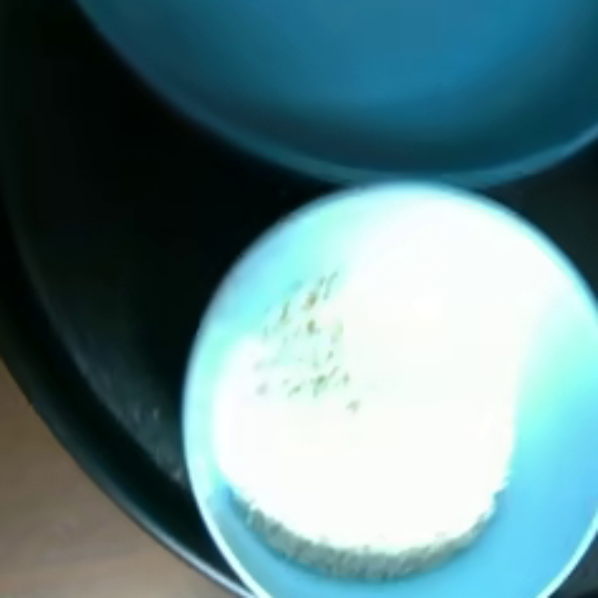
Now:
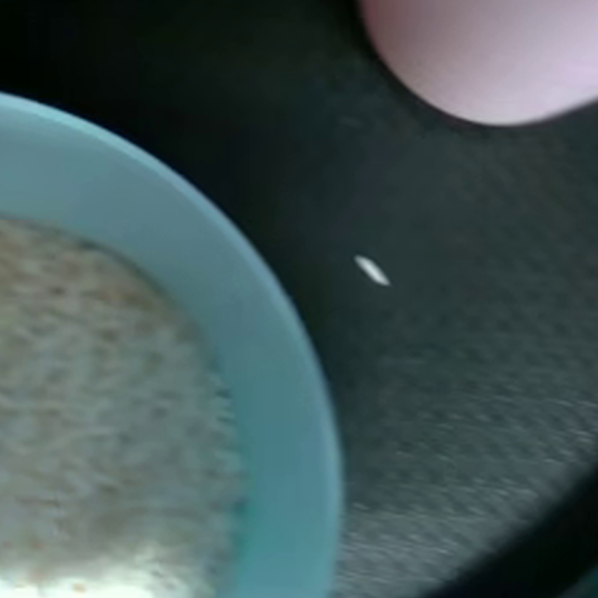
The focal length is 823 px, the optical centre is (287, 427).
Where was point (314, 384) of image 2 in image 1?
out of view
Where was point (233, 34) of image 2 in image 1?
[574, 228]
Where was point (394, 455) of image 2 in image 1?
hidden
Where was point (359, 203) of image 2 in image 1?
out of view
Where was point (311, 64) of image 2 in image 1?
out of view
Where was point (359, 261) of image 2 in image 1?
out of view
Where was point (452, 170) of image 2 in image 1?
out of view
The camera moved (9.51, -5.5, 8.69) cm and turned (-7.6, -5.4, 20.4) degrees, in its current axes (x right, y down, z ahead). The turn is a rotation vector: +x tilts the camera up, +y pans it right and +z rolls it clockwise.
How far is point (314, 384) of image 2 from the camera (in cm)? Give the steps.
Same point in image 1: out of view, so can't triangulate
Estimated depth ≈ 12.4 cm
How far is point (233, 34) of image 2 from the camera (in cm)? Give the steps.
Same point in image 1: (574, 228)
Lens distortion: small
With the camera's turn undone = (574, 228) rotated by (7.6, 5.4, -20.4) degrees = (563, -11)
Parallax in x = 563 - 233 = 330 px
Pixels from centre = 563 - 287 = 276 px
Depth = (focal length × move right - pixels from centre × move ahead) / parallax = (823 × 9.51 - 276 × 8.69) / 330 = (7826.73 - 2398.44) / 330 = 5428.29 / 330 = 16.4 cm
